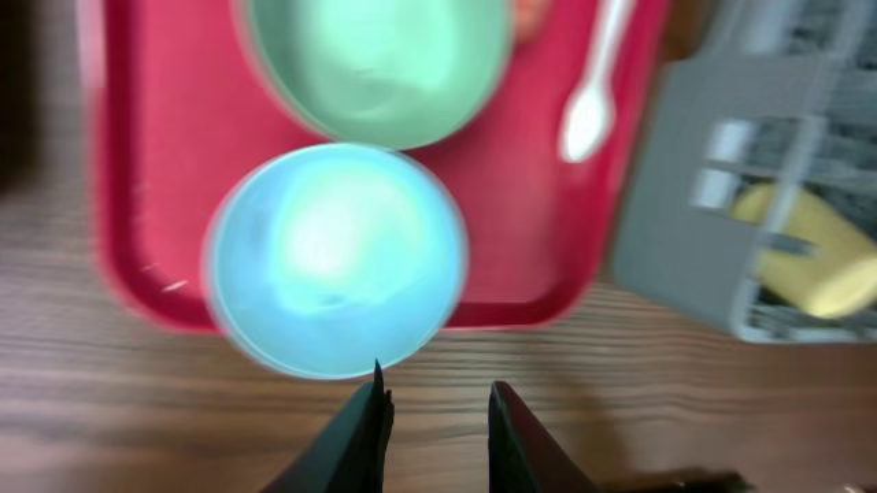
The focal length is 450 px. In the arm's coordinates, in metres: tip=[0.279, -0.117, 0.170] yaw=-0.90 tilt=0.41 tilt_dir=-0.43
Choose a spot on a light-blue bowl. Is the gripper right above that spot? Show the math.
Light-blue bowl: pixel (336, 260)
Going straight down, the gripper lands at: (329, 233)
Gap right in the image ≈ 0.003 m
Gap up in the image ≈ -0.017 m
Image right, in the arm's axes = (cos(yaw), sin(yaw)) = (cos(-0.90), sin(-0.90)) = (0.622, -0.783)
Image up, in the arm's axes = (-sin(yaw), cos(yaw)) = (0.783, 0.622)
Move = gap right × image right + gap up × image up = 0.003 × (0.622, -0.783) + (-0.017) × (0.783, 0.622) = (-0.011, -0.013) m
Goal = tip + move = (0.279, -0.117) + (-0.011, -0.013) = (0.268, -0.130) m
Length of the move = √((-0.011)² + (-0.013)²) = 0.017 m
Lined up (within 0.02 m)? 0.017 < 0.02, so yes
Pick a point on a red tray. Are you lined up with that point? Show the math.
Red tray: pixel (151, 206)
Going straight down, the gripper lands at: (329, 233)
Gap right in the image ≈ -0.085 m
Gap up in the image ≈ 0.017 m
Image right, in the arm's axes = (cos(yaw), sin(yaw)) = (cos(-0.90), sin(-0.90)) = (0.622, -0.783)
Image up, in the arm's axes = (-sin(yaw), cos(yaw)) = (0.783, 0.622)
Move = gap right × image right + gap up × image up = -0.085 × (0.622, -0.783) + 0.017 × (0.783, 0.622) = (-0.040, 0.077) m
Goal = tip + move = (0.279, -0.117) + (-0.040, 0.077) = (0.239, -0.040) m
Length of the move = √((-0.040)² + 0.077²) = 0.087 m
Lined up (within 0.02 m)? 0.087 ≥ 0.02, so no
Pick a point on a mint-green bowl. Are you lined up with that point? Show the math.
Mint-green bowl: pixel (377, 62)
Going straight down, the gripper lands at: (329, 233)
Gap right in the image ≈ 0.032 m
Gap up in the image ≈ 0.089 m
Image right, in the arm's axes = (cos(yaw), sin(yaw)) = (cos(-0.90), sin(-0.90)) = (0.622, -0.783)
Image up, in the arm's axes = (-sin(yaw), cos(yaw)) = (0.783, 0.622)
Move = gap right × image right + gap up × image up = 0.032 × (0.622, -0.783) + 0.089 × (0.783, 0.622) = (0.090, 0.030) m
Goal = tip + move = (0.279, -0.117) + (0.090, 0.030) = (0.369, -0.087) m
Length of the move = √(0.090² + 0.030²) = 0.095 m
Lined up (within 0.02 m)? 0.095 ≥ 0.02, so no
